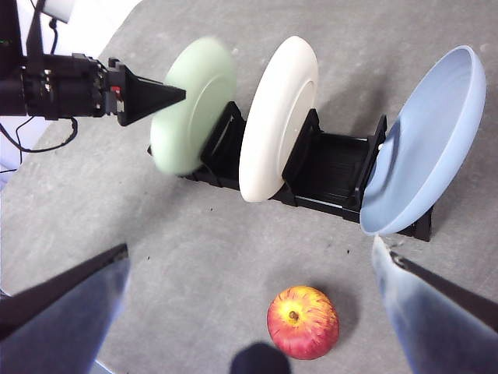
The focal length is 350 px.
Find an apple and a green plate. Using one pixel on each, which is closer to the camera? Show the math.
Apple: pixel (296, 334), depth ≈ 8.2 cm
Green plate: pixel (203, 70), depth ≈ 43.3 cm
Compare the depths: 8.2 < 43.3
Closer to the camera: apple
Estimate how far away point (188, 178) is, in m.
0.58
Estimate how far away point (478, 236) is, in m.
0.38
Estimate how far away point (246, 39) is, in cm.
71.2
